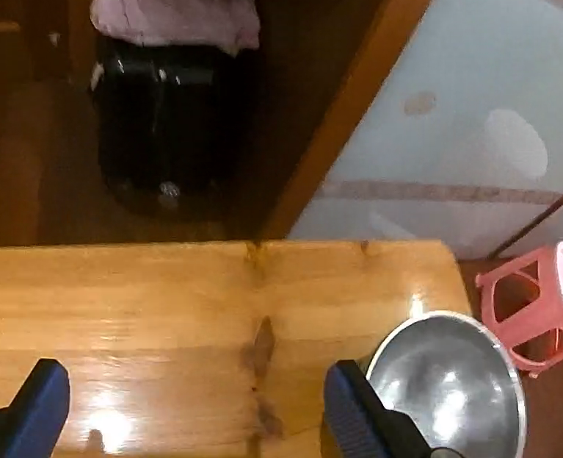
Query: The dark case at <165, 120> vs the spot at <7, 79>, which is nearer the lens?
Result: Should be the dark case at <165, 120>.
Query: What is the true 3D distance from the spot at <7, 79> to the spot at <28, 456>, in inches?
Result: roughly 50.9 in
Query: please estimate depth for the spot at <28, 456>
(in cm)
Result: I'd estimate 7.4 cm.
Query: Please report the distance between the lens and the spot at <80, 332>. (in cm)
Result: It's roughly 21.5 cm from the lens.
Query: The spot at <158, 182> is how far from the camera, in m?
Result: Its depth is about 0.950 m.
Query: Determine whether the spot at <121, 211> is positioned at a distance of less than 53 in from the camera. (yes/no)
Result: Yes
